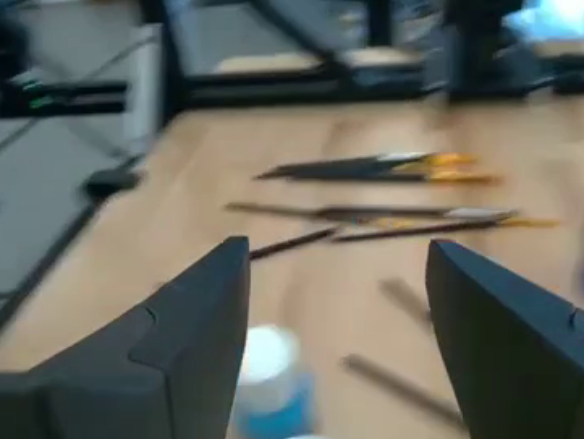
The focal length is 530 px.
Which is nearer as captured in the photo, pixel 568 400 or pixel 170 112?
pixel 568 400

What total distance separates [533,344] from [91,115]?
0.693 m

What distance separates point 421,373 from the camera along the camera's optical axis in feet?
0.983

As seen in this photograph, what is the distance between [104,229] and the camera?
18.16 inches

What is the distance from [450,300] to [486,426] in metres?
0.021

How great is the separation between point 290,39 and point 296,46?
1.0cm

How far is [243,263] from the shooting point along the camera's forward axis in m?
0.094

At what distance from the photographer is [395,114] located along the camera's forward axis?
1.861 feet

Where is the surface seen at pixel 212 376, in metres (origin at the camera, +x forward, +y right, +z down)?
(0.077, -0.012, 0.023)

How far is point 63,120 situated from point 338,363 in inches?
21.17

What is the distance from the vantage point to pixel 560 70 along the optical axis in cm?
56.3

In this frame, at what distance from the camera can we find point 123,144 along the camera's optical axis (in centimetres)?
58.4

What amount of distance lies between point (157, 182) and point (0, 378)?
49.5 centimetres

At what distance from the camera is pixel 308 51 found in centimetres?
57.8

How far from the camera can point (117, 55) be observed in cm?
339.7

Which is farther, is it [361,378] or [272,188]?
[272,188]

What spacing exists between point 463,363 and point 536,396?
0.070ft

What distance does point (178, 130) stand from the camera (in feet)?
1.983

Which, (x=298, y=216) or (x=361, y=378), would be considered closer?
(x=361, y=378)

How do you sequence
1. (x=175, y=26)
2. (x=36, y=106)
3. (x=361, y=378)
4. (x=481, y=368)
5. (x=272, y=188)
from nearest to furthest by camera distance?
(x=481, y=368), (x=361, y=378), (x=272, y=188), (x=175, y=26), (x=36, y=106)

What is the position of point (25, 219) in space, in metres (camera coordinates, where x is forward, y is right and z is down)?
(0.495, -0.251, 0.000)

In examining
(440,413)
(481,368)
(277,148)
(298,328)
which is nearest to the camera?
(481,368)

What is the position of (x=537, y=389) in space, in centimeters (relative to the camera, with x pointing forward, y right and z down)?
(6.7, 3.1, 2.2)
